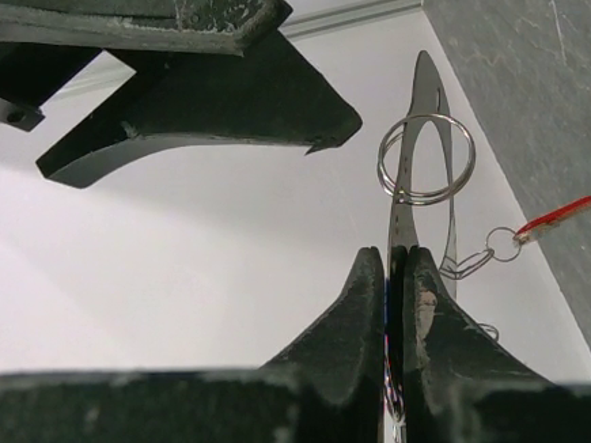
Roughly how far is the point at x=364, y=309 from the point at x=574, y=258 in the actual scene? 65.7 cm
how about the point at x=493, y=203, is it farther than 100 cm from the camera No
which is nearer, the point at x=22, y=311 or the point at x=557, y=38 The point at x=557, y=38
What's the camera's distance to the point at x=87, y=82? 103.1 cm
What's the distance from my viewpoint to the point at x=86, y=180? 24.3 cm
